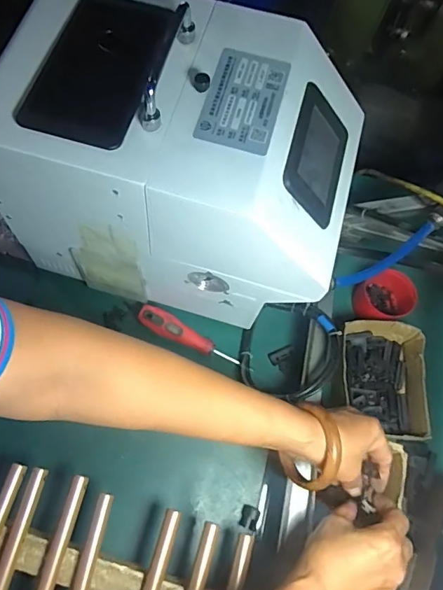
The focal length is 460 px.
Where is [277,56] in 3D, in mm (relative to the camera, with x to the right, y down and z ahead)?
(49, -214, 415)

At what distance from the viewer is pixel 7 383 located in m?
0.284

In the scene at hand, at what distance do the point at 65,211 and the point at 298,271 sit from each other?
0.744 feet

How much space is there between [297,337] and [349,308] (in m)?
0.088

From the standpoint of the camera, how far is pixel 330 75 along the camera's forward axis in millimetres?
458

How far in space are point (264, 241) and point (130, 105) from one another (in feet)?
0.515

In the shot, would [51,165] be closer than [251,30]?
Yes

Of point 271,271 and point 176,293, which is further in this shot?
point 176,293

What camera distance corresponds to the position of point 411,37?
745 mm

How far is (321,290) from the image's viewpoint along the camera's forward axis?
0.444 meters

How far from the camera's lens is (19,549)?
45.1 cm

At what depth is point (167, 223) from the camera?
1.302 feet

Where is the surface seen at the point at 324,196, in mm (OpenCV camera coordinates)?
(93, -92, 433)

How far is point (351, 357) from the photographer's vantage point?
600 millimetres

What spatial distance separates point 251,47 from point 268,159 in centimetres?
12.2

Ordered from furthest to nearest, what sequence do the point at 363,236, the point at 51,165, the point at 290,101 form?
the point at 363,236, the point at 290,101, the point at 51,165

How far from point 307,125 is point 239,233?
0.407 feet

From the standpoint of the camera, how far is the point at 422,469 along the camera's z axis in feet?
1.867

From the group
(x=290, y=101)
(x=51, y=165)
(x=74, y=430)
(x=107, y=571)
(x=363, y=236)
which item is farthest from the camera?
(x=363, y=236)

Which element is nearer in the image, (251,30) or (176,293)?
(251,30)

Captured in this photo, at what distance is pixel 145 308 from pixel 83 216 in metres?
0.186

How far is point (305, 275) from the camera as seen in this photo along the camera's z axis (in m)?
0.428

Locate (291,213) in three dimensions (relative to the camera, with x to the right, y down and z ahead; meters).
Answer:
(0.058, -0.070, 0.393)
